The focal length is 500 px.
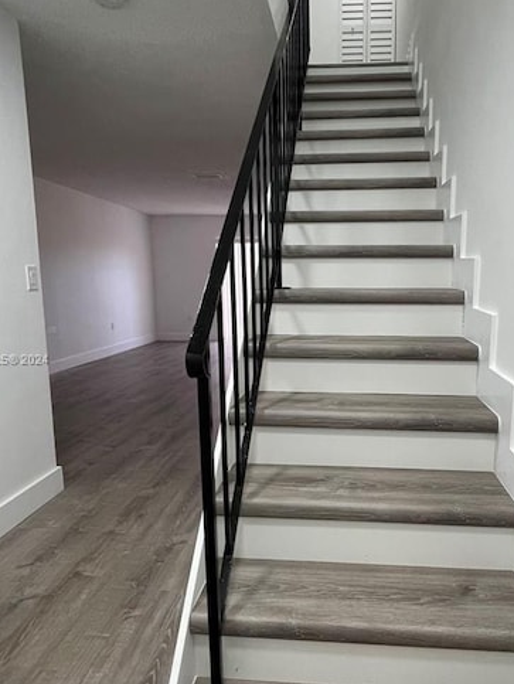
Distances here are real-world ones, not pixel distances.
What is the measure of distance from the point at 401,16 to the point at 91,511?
4.67m

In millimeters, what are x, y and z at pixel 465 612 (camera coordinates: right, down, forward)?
(522, 677, 1157)

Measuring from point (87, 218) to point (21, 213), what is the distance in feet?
16.0

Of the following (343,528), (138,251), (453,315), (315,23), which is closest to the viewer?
(343,528)

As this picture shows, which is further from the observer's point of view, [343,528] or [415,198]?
[415,198]

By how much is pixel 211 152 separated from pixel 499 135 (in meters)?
3.78

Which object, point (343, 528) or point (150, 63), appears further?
point (150, 63)

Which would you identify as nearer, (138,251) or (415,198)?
(415,198)

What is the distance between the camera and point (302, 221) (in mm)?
2476

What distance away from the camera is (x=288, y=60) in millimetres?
2748

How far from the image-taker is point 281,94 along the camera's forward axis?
2.50m

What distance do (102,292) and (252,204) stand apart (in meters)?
6.29

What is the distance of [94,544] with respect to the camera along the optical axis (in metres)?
2.26

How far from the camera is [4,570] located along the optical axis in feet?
6.95

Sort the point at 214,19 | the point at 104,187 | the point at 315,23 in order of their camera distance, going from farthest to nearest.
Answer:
the point at 104,187 > the point at 315,23 > the point at 214,19

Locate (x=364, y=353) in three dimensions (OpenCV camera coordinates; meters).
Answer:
(0.42, 0.05, 1.84)

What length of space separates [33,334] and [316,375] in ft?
5.15

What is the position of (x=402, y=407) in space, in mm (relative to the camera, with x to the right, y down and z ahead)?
(530, 237, 1718)

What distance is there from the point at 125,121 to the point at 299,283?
8.13 ft

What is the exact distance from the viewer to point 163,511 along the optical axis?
2546 millimetres

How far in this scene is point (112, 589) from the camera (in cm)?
193

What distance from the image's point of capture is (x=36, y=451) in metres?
2.67

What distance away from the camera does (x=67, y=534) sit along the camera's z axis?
2.36m
